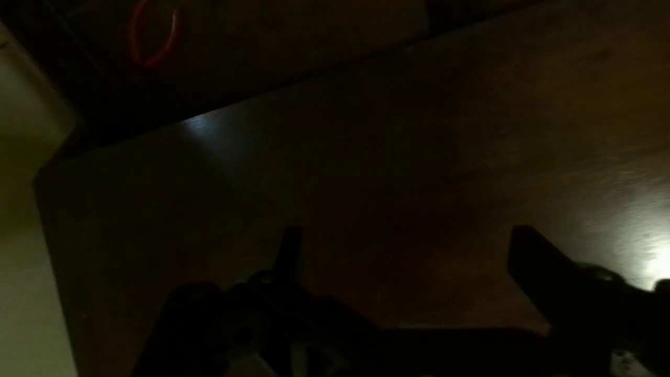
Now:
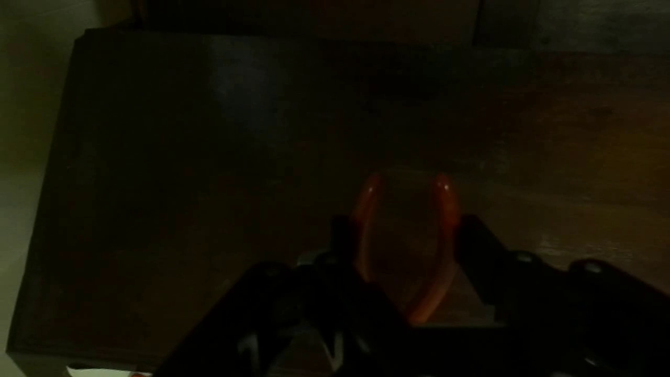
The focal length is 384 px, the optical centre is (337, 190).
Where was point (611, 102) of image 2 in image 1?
[606, 43]
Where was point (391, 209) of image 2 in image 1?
[414, 243]
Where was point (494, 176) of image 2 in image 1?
[508, 170]
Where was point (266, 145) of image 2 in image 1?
[263, 224]
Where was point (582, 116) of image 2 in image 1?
[580, 70]
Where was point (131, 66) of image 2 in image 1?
[96, 191]
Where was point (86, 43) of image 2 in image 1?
[42, 184]
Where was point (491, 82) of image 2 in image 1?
[469, 69]
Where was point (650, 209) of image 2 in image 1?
out of view
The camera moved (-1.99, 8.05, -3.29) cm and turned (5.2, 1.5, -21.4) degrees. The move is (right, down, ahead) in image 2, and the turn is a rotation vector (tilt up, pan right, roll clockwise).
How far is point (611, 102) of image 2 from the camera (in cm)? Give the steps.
Same point in image 1: (606, 43)
Lens distortion: small
Corrected for the turn = (606, 43) rotated by (-5.2, -1.5, 21.4) degrees = (614, 184)
Shift in y = 184 - 102 = 82 px
Pixels from centre = 184 - 190 = -6 px
Depth = (focal length · move down - pixels from centre · move ahead) / shift = (384 · 8.05 - (-6) · (-3.29)) / 82 = (3091.2 - 19.74) / 82 = 3071.46 / 82 = 37.5 cm
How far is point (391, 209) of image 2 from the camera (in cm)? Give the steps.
Same point in image 1: (414, 243)
Lens distortion: small
Corrected for the turn = (414, 243) rotated by (-5.2, -1.5, 21.4) degrees = (374, 301)
Shift in y = 301 - 209 = 92 px
Pixels from centre = 301 - 190 = 111 px
Depth = (focal length · move down - pixels from centre · move ahead) / shift = (384 · 8.05 - 111 · (-3.29)) / 92 = (3091.2 - (-365.19)) / 92 = 3456.39 / 92 = 37.6 cm
